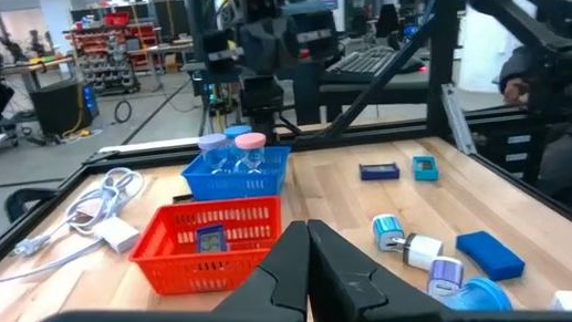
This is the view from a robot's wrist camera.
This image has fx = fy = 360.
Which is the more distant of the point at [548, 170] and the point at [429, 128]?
point at [548, 170]

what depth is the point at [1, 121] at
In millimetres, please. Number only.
3810

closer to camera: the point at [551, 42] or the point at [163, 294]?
point at [163, 294]

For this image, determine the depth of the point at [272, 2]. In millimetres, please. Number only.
496

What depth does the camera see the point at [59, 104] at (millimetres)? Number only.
3891

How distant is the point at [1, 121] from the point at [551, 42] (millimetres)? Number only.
4786

